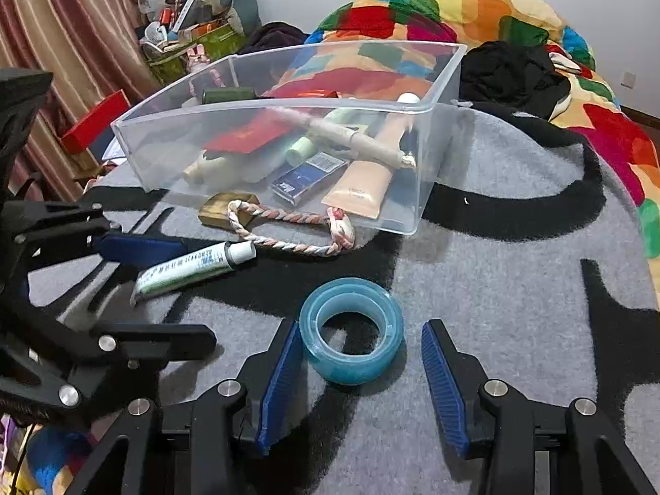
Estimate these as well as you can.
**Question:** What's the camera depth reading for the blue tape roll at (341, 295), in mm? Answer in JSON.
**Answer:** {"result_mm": 122}

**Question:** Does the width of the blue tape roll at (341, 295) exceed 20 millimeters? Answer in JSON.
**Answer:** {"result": true}

